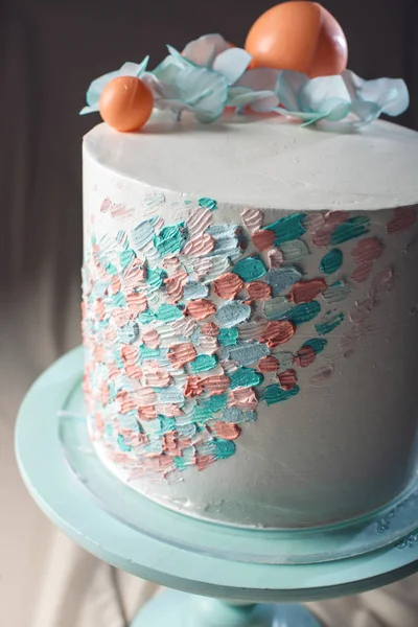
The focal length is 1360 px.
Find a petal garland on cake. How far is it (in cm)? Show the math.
Location: (253, 87)
Edge pixels: (93, 80), (407, 102)
Apparent size = sqrt((407 - 93)^2 + (102 - 80)^2) = 315 px
True size ≈ 14.7 cm
Depth = focal length * true size / apparent size = 1360 * 14.7 / 315 = 63.5 cm
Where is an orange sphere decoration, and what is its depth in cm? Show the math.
Location: (125, 103)
Edge pixels: (118, 130), (134, 76)
Apparent size = sqrt((134 - 118)^2 + (130 - 76)^2) = 56 px
True size ≈ 2.5 cm
Depth = focal length * true size / apparent size = 1360 * 2.5 / 56 = 60.7 cm
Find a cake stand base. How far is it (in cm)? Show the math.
Location: (218, 613)
Edge pixels: (141, 611), (315, 618)
Apparent size = sqrt((315 - 141)^2 + (618 - 611)^2) = 174 px
True size ≈ 9.1 cm
Depth = focal length * true size / apparent size = 1360 * 9.1 / 174 = 71.1 cm
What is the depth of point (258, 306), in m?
0.548
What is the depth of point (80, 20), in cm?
94.2
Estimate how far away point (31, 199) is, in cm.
96.5
